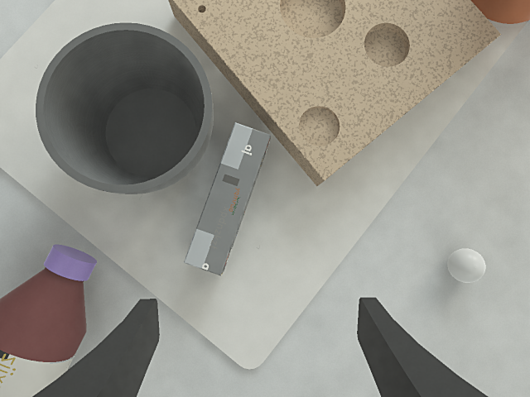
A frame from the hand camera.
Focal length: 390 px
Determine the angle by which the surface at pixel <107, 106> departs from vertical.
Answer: approximately 25 degrees
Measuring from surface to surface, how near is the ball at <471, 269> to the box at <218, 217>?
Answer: approximately 157 millimetres
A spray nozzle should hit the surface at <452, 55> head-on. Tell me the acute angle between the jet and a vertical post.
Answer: approximately 0 degrees
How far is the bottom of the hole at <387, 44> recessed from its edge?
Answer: approximately 9 millimetres
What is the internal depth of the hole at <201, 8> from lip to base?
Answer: approximately 5 millimetres
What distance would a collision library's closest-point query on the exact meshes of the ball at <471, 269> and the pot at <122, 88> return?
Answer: approximately 196 millimetres
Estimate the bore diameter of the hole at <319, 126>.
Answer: approximately 29 millimetres
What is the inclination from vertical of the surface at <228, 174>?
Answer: approximately 90 degrees
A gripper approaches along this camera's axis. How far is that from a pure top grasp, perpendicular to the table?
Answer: approximately 5 degrees
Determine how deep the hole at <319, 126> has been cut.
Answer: approximately 5 millimetres
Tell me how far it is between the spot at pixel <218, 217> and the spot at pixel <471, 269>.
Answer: approximately 184 millimetres
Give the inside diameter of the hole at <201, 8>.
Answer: approximately 6 millimetres
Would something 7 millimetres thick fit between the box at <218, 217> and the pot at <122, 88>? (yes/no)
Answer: yes
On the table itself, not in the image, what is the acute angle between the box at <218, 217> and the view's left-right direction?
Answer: approximately 71 degrees
